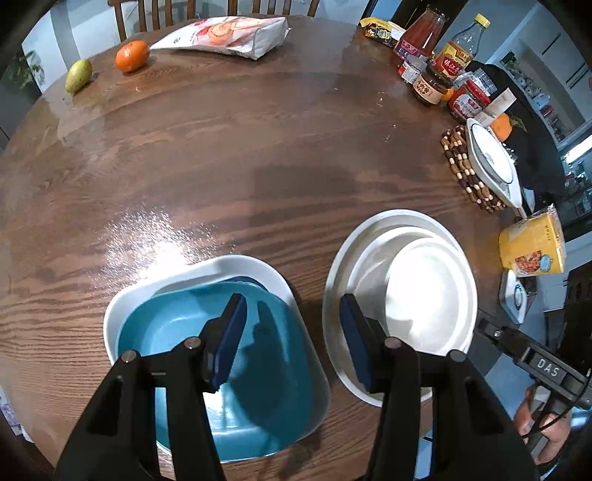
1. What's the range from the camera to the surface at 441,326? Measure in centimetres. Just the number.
12
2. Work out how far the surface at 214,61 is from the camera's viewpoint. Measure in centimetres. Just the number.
25
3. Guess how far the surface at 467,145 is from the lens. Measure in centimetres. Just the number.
26
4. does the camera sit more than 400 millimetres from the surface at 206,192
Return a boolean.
false
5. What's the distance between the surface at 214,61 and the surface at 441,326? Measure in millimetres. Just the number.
417
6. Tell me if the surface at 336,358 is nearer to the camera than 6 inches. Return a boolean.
true
